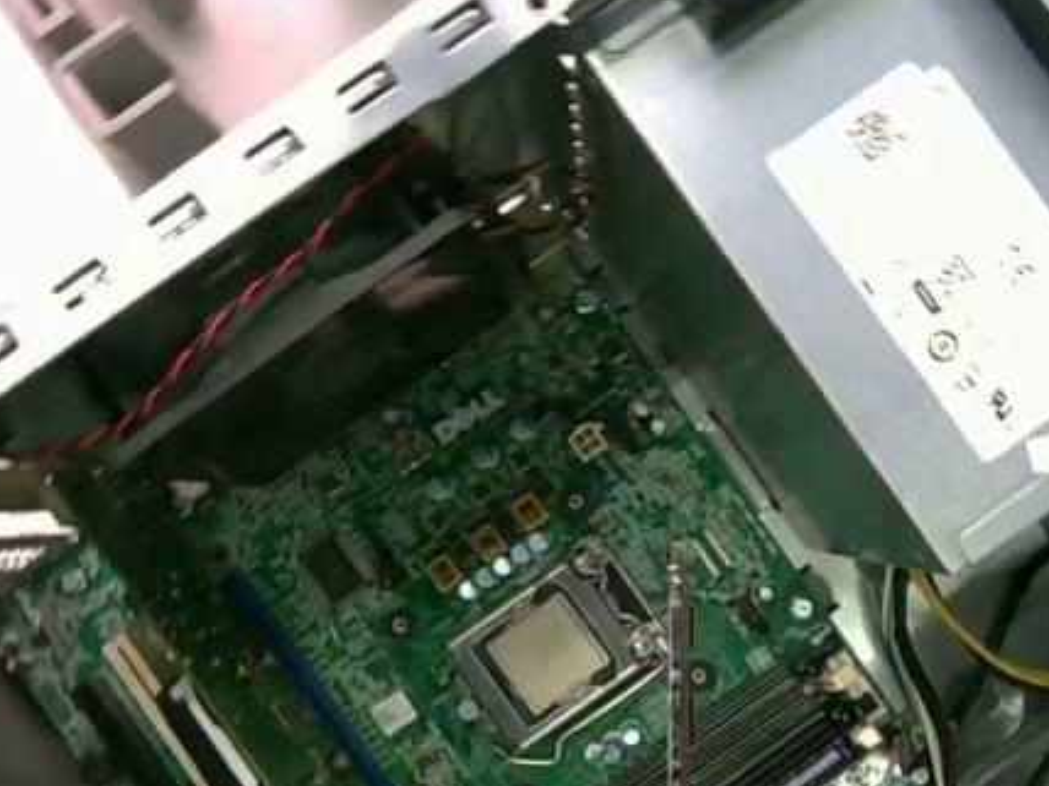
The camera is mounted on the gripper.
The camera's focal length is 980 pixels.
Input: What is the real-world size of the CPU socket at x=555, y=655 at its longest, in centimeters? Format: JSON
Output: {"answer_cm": 6.6}
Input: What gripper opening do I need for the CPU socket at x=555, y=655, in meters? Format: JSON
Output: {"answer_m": 0.046}
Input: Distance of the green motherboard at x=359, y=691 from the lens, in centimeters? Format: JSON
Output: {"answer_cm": 34.2}
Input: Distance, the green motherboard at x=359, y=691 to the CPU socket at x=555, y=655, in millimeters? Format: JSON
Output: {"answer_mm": 71}
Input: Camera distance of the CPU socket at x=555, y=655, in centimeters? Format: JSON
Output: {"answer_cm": 33.7}
